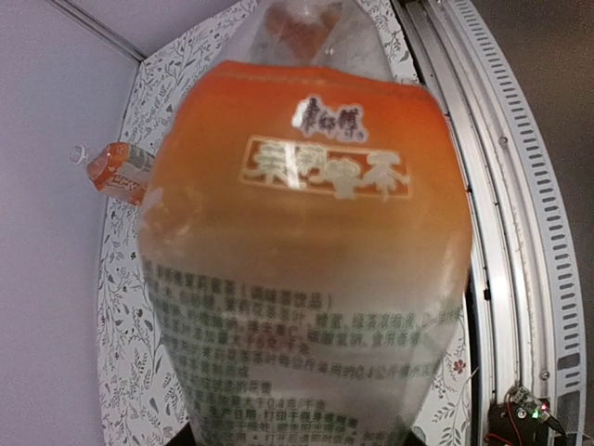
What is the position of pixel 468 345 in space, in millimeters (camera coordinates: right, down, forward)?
(188, 136, 289)

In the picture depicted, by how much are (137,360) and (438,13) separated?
801mm

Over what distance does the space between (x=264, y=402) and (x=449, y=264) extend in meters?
0.04

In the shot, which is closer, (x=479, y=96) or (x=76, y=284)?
(x=479, y=96)

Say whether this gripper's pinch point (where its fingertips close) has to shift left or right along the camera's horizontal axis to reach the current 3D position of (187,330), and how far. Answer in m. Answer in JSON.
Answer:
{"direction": "left", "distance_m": 0.017}

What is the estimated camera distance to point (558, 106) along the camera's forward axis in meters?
0.29

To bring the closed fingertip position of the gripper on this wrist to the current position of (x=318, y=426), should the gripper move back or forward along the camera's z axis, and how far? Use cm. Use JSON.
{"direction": "back", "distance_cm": 4.8}

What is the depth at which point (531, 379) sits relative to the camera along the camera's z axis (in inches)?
9.54

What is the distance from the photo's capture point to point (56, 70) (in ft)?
1.91

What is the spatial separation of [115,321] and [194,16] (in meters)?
0.81

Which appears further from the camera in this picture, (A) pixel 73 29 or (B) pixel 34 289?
(A) pixel 73 29

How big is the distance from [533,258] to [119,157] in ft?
1.95

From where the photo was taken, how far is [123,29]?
73.7 centimetres

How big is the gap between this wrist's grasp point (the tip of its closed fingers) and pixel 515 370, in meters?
0.31

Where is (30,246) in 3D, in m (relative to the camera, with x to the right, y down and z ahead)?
(-0.549, 0.058, 0.499)

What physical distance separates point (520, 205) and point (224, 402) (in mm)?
369

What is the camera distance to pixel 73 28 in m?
0.62

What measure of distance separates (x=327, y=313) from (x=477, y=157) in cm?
37.1

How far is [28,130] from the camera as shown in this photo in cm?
51.6

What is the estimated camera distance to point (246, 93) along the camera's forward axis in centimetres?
4.7

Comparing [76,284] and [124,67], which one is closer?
[76,284]

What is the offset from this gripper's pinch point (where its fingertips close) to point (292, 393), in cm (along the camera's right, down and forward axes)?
(-0.1, -2.4, -4.9)

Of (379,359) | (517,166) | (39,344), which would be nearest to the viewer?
(379,359)

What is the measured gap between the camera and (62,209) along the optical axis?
0.58m

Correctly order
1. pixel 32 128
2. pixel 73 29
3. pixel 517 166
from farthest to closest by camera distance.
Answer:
1. pixel 73 29
2. pixel 32 128
3. pixel 517 166

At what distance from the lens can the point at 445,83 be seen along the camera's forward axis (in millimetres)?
371

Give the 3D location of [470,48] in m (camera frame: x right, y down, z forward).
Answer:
(0.254, -0.245, 0.363)
